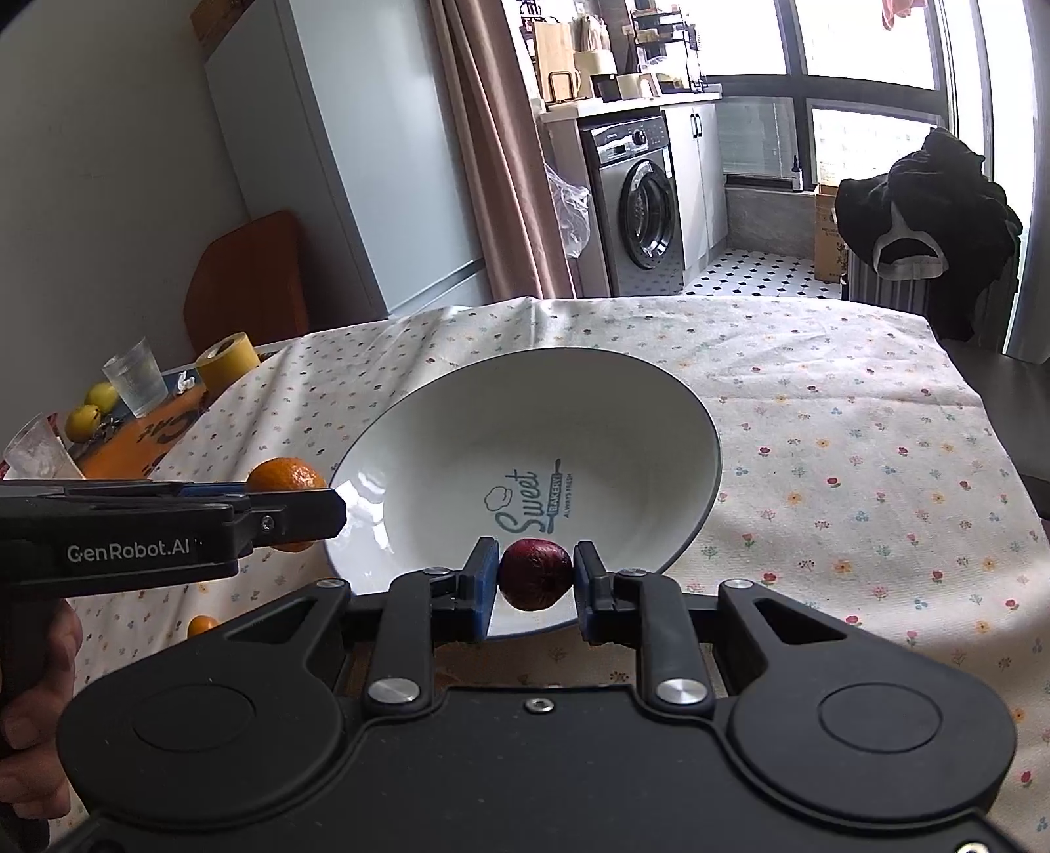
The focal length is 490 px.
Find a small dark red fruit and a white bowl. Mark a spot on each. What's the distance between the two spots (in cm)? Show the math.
Small dark red fruit: pixel (535, 583), depth ≈ 12.1 cm
White bowl: pixel (459, 420), depth ≈ 31.4 cm
Offset in the image plane ≈ 6.9 cm
Depth offset = 31.4 - 12.1 = 19.3 cm
Straight-line distance = sqrt(offset in the image plane^2 + depth offset^2) = sqrt(6.9^2 + 19.3^2) = 20.5 cm
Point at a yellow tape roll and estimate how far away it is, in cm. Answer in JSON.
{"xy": [228, 359], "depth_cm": 49.0}
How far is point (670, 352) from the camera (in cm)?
36.4
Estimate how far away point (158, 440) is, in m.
0.47
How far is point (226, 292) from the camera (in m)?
1.03
